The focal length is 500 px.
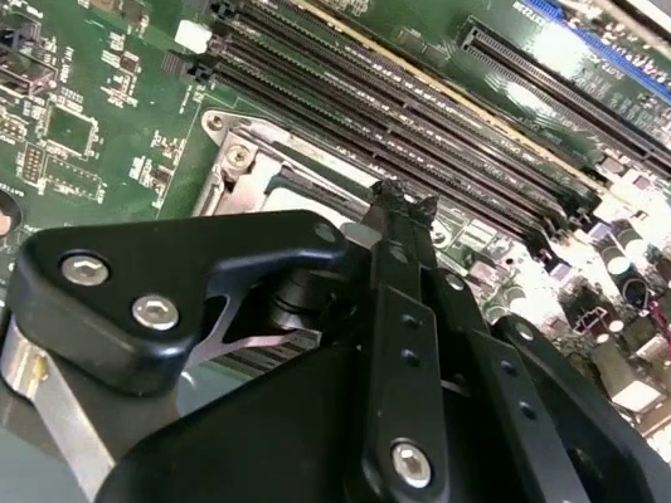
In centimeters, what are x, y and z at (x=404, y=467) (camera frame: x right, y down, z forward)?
(0.9, 2.7, 6.2)

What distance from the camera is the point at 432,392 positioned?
0.08 metres

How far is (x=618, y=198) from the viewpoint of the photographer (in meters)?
0.16

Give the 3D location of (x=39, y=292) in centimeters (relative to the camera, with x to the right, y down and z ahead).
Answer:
(-4.0, 0.6, 6.9)

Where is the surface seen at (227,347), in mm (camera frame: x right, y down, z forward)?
(-22, 20, 103)

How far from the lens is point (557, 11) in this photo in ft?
0.47

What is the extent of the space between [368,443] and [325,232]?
0.06m

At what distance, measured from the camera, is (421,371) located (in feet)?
0.26

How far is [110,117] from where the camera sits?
0.18m

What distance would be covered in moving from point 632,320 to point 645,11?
0.537 feet

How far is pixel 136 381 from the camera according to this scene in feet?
0.23

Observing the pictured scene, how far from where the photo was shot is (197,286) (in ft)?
0.27

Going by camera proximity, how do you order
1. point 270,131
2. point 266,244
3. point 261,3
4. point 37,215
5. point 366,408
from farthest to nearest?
point 37,215 > point 270,131 > point 261,3 > point 266,244 > point 366,408

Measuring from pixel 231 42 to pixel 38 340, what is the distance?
115 mm

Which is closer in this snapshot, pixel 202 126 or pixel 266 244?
pixel 266 244

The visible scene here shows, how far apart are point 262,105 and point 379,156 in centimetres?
4.4

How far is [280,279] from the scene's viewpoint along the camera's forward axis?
0.11 metres

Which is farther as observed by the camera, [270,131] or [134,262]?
[270,131]

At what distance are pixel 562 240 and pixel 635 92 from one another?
5.5cm

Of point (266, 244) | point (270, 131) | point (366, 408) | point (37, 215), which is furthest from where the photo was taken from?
point (37, 215)

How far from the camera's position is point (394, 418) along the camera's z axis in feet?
0.22

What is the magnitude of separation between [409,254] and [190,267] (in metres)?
0.06
